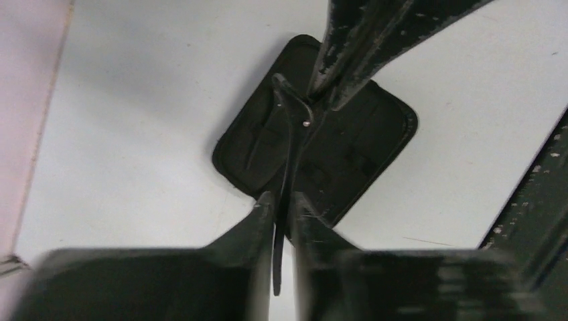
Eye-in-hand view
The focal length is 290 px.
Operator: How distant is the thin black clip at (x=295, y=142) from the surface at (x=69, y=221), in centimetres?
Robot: 59.2 cm.
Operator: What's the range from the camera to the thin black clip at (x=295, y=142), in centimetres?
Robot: 12.0 cm.
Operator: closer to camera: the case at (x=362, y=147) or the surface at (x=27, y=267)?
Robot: The case at (x=362, y=147).
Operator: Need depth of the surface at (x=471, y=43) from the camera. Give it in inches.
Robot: 12.2 in.
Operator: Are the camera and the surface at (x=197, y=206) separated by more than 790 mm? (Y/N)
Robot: N.
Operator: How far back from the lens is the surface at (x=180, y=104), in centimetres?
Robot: 43.4 cm.
